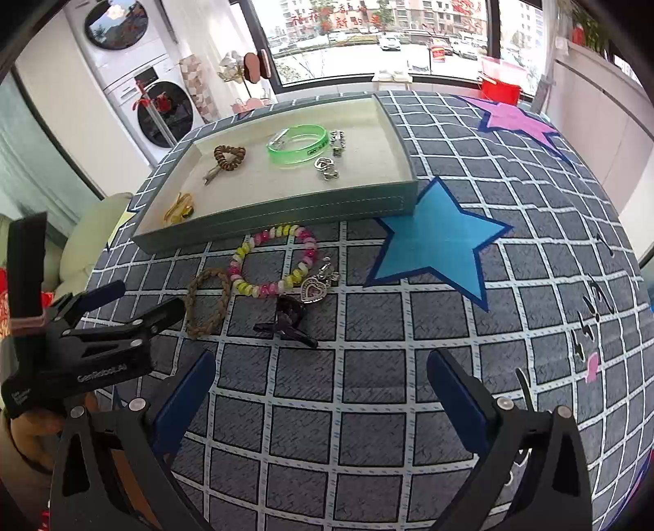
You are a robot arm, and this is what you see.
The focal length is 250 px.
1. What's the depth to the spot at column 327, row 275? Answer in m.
0.180
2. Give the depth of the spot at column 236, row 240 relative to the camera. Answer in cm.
22.1
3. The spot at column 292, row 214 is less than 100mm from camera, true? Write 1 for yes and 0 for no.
0
